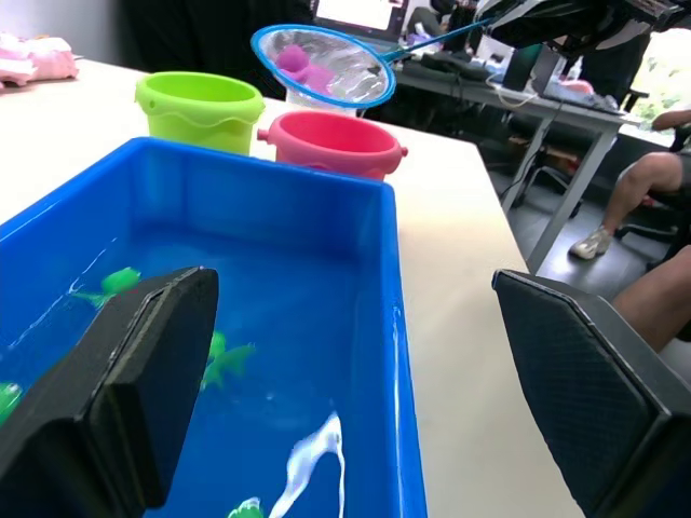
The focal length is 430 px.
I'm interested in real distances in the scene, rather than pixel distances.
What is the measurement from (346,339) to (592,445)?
18.8 centimetres

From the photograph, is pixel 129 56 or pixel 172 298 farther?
pixel 129 56

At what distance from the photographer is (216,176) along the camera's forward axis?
302mm

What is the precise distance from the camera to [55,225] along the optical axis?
8.29 inches

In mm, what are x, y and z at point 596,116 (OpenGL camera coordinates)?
(682, 385, -1125)

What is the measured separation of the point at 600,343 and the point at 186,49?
3.197 feet

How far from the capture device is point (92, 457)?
0.052m

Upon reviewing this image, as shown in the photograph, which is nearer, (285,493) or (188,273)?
(188,273)

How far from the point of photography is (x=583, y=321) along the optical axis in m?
0.066

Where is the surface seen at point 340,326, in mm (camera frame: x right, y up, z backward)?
(-2, -41, -255)

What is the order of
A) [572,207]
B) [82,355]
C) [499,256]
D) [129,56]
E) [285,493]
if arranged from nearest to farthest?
[82,355]
[285,493]
[499,256]
[129,56]
[572,207]

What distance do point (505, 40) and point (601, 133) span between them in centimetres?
111.2

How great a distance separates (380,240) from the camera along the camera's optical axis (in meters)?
0.243

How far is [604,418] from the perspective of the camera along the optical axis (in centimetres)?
6.0

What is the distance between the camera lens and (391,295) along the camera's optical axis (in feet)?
0.638

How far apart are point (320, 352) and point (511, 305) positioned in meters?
0.157

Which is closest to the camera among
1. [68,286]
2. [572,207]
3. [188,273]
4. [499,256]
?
[188,273]

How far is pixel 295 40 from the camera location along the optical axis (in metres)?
0.316

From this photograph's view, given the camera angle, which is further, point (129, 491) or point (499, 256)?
point (499, 256)

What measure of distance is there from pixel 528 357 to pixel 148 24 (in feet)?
3.287

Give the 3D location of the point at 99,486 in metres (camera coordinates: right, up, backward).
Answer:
(-0.032, -0.030, -0.054)

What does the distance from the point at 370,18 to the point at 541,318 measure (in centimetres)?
148.0

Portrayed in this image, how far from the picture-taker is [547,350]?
0.241 feet
